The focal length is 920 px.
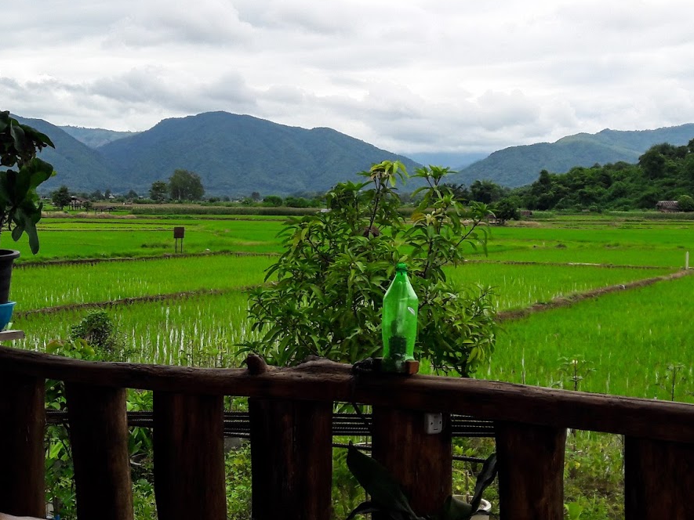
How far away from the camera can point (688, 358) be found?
7223mm

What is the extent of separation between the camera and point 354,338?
3.70 meters

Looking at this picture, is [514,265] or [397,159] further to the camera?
[514,265]

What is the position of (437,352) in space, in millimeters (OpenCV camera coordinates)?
(373, 380, 3755)

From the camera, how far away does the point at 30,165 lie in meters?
3.08

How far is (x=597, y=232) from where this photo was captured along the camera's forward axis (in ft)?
84.9

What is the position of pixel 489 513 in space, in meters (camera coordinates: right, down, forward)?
(0.61, 1.09, 3.93)

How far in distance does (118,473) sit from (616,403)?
1689mm

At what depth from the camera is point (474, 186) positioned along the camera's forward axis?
17.6ft

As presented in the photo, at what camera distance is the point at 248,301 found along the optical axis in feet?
34.2

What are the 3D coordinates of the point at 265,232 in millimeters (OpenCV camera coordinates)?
(-2008, -694, 23396)

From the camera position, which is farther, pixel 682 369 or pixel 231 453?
pixel 682 369

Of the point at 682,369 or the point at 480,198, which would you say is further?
the point at 682,369

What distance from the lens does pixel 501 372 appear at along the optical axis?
656 cm

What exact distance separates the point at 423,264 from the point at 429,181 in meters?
0.37

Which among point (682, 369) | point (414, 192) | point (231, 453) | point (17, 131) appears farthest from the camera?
point (682, 369)

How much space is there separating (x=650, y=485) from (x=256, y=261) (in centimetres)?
1420

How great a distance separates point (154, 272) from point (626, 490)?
40.6 ft

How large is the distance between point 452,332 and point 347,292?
462mm

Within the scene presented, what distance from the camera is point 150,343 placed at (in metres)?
7.80

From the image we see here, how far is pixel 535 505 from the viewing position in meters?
2.32

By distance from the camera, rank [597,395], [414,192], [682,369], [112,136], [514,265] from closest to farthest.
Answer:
[597,395]
[414,192]
[682,369]
[514,265]
[112,136]

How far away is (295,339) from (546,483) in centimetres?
178
